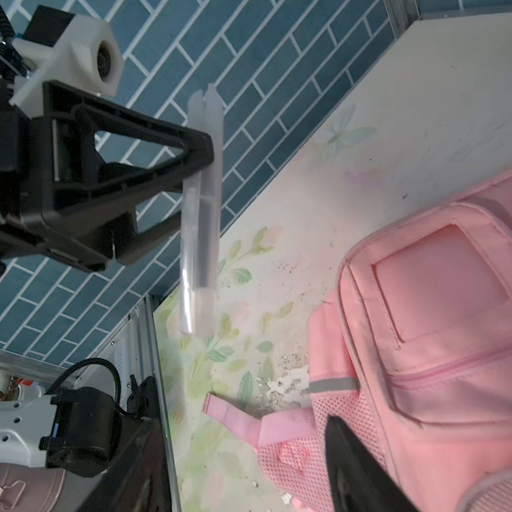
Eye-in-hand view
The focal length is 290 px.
Input: Am I, at my fingertips, closer than 84 mm to the small pocket at pixel 485,354? Reply YES or NO.
Output: NO.
